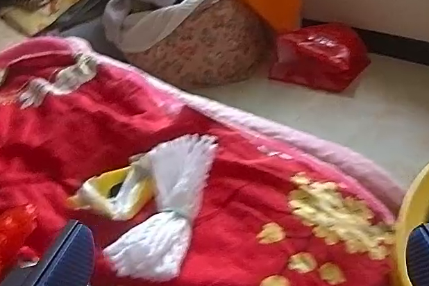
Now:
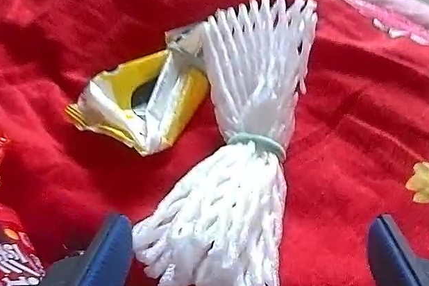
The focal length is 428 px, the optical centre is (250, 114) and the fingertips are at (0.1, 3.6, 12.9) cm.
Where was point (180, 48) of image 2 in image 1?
[139, 165]
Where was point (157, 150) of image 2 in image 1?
[123, 218]
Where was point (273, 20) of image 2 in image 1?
[189, 148]
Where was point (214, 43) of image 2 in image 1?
[155, 161]
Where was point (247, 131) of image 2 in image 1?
[170, 207]
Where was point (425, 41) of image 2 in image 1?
[290, 157]
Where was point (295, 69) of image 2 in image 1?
[199, 175]
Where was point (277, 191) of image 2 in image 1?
[183, 235]
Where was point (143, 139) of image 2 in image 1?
[114, 212]
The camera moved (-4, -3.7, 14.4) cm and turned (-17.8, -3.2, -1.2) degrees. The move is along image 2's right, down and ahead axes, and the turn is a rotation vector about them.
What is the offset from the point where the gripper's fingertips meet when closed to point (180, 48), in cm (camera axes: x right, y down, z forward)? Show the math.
In image 1: (139, 165)
Lens distortion: too large to triangulate
Depth by eye ≈ 22.0 cm
Right of the camera = (x − centre x) × depth / focal length = (180 − 250) × 22.0 / 428 = -3.6 cm
Down from the camera = (y − centre y) × depth / focal length = (48 − 114) × 22.0 / 428 = -3.4 cm
Offset = (right, down, depth) − fingertips = (-3.6, -3.4, 22.0) − (0.1, 3.6, 12.9) = (-3.7, -7.0, 9.1) cm
Would closing now pinch that exact spot? no
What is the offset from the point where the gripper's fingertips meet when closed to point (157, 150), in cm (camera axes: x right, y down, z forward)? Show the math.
In image 1: (123, 218)
Lens distortion: too large to triangulate
Depth by eye ≈ 18.1 cm
Right of the camera = (x − centre x) × depth / focal length = (157 − 250) × 18.1 / 428 = -3.9 cm
Down from the camera = (y − centre y) × depth / focal length = (150 − 114) × 18.1 / 428 = 1.5 cm
Offset = (right, down, depth) − fingertips = (-3.9, 1.5, 18.1) − (0.1, 3.6, 12.9) = (-4.0, -2.1, 5.2) cm
Would closing now pinch that exact spot? no
